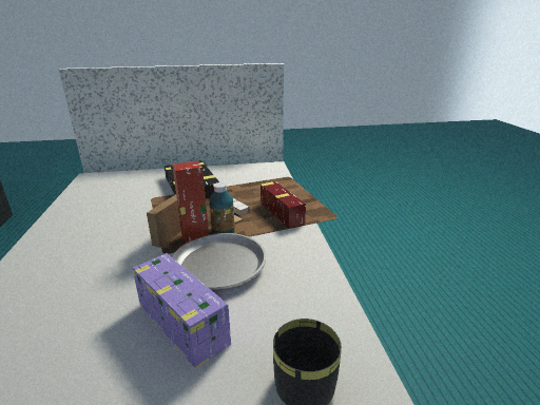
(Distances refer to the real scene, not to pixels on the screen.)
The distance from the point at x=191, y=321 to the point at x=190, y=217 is 0.353 meters.
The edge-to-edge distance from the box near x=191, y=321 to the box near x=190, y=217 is 0.162 meters.
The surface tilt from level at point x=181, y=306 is 0°.
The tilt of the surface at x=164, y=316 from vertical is 0°.
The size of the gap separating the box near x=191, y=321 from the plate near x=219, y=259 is 0.013 meters.
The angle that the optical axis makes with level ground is 26°.
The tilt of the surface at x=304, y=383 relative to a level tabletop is 89°.
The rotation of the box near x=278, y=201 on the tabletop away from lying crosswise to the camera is 64°.
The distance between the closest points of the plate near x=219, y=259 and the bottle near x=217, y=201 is 0.020 meters.
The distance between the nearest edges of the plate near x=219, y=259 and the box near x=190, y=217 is 0.014 meters.
